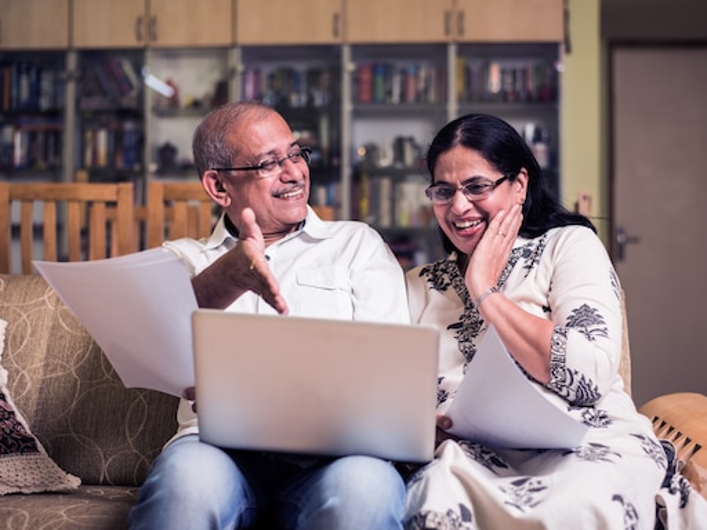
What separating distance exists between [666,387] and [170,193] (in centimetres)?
330

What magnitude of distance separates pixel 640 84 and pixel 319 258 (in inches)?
148

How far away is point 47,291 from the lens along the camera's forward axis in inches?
73.7

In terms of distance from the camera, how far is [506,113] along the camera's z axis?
410 centimetres

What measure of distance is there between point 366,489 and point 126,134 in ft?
11.3

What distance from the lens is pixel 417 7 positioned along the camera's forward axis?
405 centimetres

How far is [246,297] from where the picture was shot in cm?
156

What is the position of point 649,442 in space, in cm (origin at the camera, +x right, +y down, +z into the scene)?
(46, 27, 131)

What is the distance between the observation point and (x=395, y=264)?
63.8 inches

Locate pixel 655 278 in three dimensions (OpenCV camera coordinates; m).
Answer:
(1.72, 0.07, 4.84)

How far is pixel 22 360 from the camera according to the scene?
1.80 meters

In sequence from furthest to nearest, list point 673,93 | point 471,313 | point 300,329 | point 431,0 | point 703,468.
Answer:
point 673,93, point 431,0, point 471,313, point 703,468, point 300,329

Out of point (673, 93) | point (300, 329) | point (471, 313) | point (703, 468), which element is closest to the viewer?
point (300, 329)

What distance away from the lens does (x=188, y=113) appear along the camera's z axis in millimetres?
4311

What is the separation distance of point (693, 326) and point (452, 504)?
4.10 meters

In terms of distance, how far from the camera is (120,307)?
4.12ft

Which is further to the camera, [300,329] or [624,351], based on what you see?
[624,351]

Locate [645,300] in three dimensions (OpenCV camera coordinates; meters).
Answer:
(1.66, 0.20, 4.84)

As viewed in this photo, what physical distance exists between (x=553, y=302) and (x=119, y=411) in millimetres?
896

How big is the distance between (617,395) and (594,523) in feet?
1.20

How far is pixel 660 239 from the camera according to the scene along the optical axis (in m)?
4.83

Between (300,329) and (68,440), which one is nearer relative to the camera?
(300,329)

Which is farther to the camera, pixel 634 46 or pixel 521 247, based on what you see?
pixel 634 46
